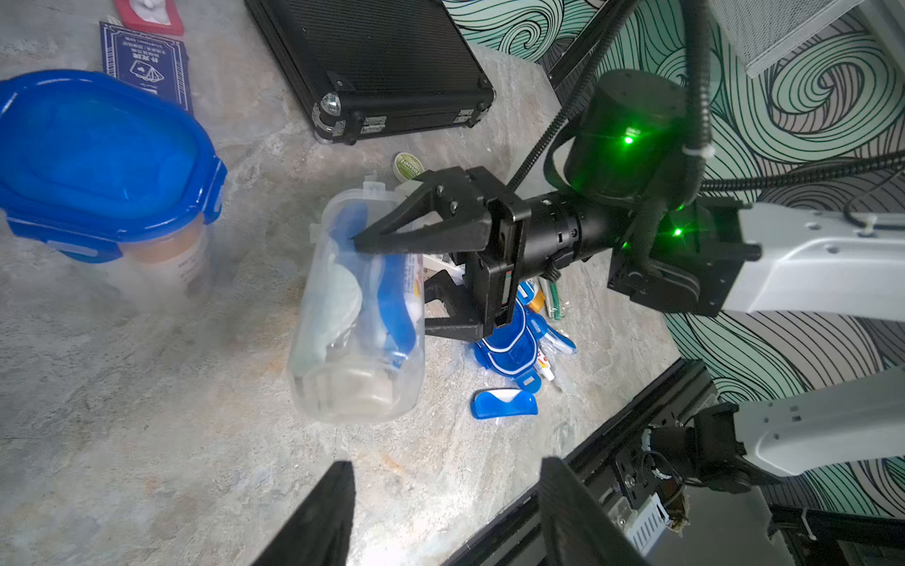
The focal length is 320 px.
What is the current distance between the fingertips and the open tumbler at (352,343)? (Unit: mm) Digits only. 80
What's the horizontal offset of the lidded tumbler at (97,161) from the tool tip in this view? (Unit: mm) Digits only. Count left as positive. +164
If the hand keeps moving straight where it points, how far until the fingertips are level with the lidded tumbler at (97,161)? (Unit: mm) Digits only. 96
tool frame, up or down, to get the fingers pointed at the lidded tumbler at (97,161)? up
